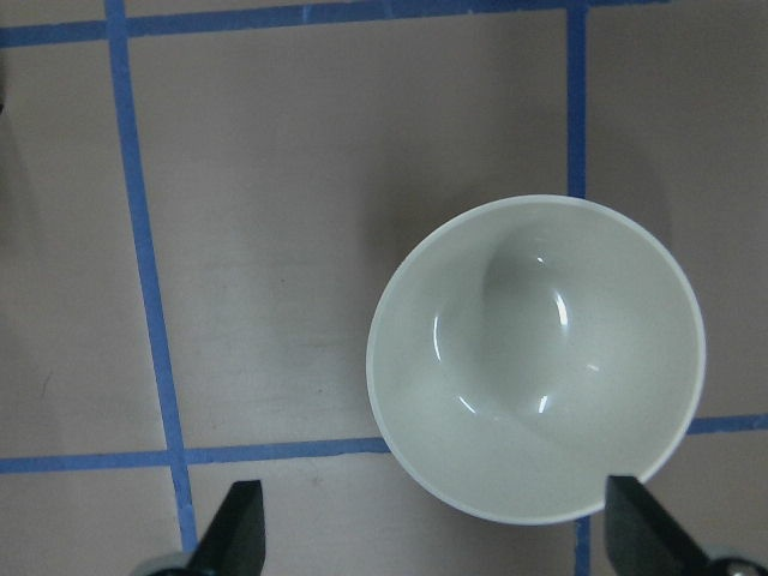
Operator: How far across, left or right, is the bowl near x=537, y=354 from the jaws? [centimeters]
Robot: 7.2 cm right.
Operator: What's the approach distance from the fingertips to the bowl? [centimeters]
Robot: 16.0 cm.
